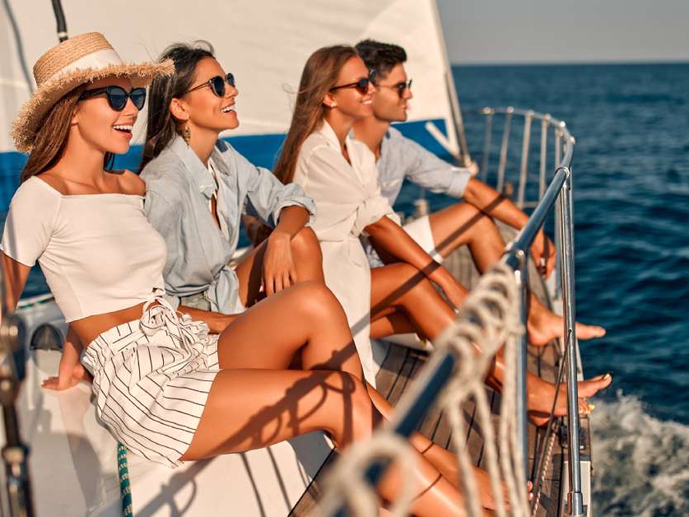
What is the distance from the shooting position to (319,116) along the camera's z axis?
10.5 ft

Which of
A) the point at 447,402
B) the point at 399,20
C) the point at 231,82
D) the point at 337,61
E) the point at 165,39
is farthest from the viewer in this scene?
the point at 399,20

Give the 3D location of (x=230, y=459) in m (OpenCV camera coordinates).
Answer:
(-0.29, 0.50, 2.18)

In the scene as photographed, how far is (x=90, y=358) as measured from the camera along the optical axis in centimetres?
203

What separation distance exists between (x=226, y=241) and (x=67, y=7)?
4.52 feet

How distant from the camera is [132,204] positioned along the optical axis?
221 cm

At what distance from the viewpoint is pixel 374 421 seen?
195cm

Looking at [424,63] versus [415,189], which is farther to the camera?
[415,189]

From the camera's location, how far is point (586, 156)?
770 inches

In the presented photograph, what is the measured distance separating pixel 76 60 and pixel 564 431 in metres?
1.72

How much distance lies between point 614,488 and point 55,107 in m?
3.25

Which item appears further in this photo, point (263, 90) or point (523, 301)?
point (263, 90)

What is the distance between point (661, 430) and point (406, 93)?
2.75 meters

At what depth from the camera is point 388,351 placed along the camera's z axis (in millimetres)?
3282

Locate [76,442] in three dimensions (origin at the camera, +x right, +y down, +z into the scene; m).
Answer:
(-0.72, 0.50, 2.36)

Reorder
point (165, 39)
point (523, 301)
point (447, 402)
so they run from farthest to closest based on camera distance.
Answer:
point (165, 39) > point (523, 301) > point (447, 402)

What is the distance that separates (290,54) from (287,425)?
2.89 meters

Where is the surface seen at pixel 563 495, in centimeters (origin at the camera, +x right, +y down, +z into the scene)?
(57, 62, 231)

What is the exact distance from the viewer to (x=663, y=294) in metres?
7.91

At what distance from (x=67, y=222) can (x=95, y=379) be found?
365 millimetres

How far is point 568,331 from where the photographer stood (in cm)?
235

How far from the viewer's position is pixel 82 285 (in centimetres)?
203

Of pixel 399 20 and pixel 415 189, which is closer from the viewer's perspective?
pixel 399 20
